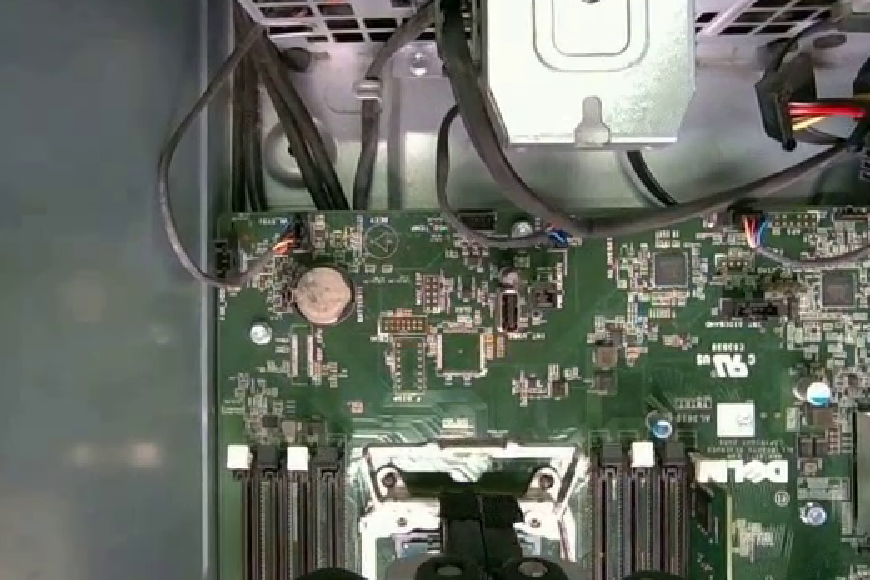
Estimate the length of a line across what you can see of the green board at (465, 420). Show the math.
True size ≈ 22.5 cm
Endpoints: (219, 418), (852, 425)
Apparent size = √((852 - 219)² + (425 - 418)²) = 633 px
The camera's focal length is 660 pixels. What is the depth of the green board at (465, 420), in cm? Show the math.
Distance from the camera = focal length · true size / apparent size = 660 · 22.5 / 633 = 23.5 cm
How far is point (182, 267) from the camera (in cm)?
21.9
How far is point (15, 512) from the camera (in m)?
0.133
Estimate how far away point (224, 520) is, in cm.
23.7
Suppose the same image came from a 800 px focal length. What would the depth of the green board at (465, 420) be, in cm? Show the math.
Distance from the camera = focal length · true size / apparent size = 800 · 22.5 / 633 = 28.4 cm
